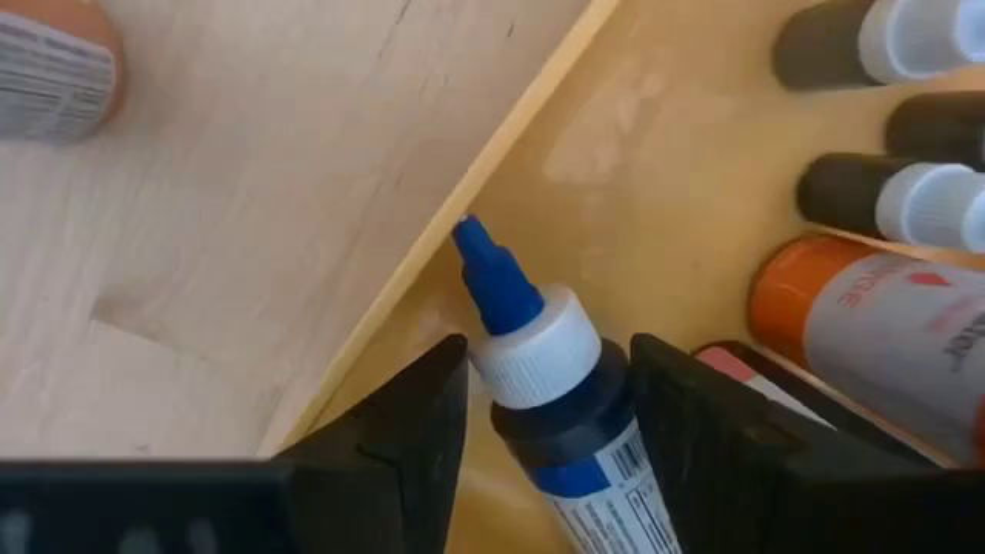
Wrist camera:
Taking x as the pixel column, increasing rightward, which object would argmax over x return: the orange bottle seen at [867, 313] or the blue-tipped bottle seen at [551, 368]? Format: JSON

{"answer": "the orange bottle"}

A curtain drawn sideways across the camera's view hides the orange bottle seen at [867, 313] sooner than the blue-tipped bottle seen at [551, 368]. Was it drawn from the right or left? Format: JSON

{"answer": "right"}

